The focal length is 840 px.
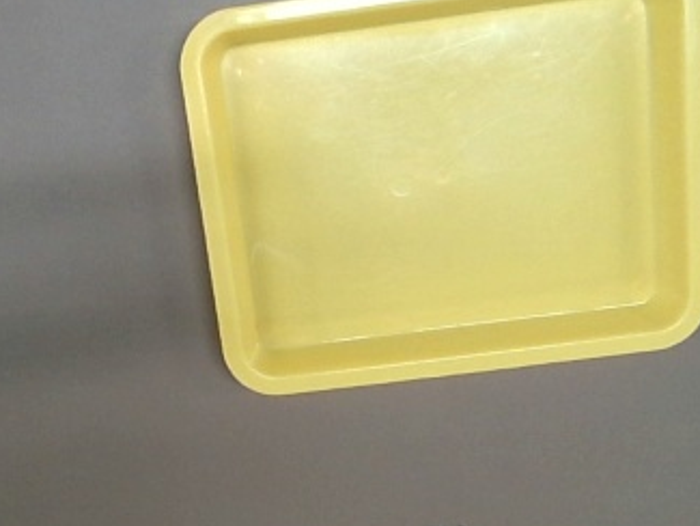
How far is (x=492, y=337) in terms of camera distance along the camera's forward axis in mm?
604

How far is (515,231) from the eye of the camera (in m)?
0.598

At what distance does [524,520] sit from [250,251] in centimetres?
29.3

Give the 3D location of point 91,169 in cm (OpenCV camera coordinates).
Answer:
(-17.9, -6.5, 56.0)

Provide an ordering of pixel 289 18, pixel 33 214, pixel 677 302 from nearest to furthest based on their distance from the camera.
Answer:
pixel 289 18 < pixel 33 214 < pixel 677 302

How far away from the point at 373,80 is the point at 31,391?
33.3 cm

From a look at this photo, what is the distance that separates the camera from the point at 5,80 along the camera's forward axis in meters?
0.539

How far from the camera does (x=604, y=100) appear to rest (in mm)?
581

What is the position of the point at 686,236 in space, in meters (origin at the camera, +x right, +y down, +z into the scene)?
(0.222, -0.018, 0.589)

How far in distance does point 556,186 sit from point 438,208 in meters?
0.082

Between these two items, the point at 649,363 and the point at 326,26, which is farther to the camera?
the point at 649,363

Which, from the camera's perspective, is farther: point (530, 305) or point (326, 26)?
point (530, 305)

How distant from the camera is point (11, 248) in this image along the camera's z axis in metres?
0.567

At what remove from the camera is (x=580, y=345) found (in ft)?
1.956

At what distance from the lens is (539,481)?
2.123 ft

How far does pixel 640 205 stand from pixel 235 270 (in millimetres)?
282

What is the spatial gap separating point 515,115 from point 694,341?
0.211m

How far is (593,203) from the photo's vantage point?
599mm

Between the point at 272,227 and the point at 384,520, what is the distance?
24.2 centimetres

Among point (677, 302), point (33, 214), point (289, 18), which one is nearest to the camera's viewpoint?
point (289, 18)

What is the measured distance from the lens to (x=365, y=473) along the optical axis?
0.633m

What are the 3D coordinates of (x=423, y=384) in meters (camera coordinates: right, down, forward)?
(0.051, 0.088, 0.620)

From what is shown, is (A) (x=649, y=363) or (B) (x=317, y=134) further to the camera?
(A) (x=649, y=363)
